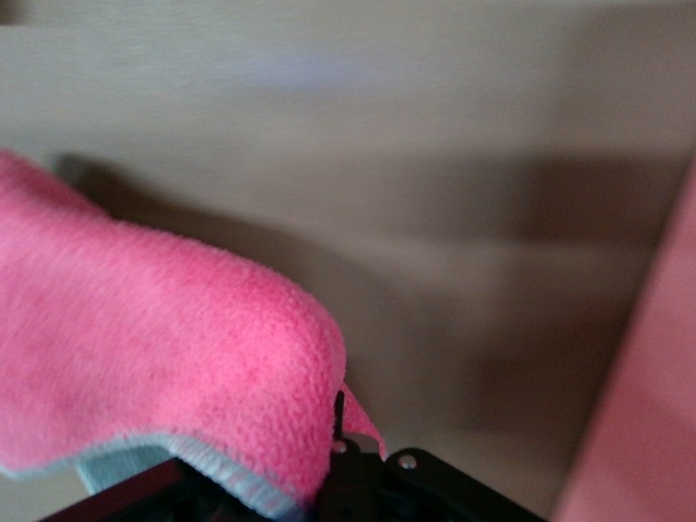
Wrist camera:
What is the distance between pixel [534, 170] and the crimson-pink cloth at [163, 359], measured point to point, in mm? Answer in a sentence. The distance from pixel [534, 170] to the crimson-pink cloth at [163, 359] is 138mm.
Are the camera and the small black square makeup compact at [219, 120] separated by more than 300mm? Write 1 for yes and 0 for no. This image doesn't seem to have a small black square makeup compact in it.
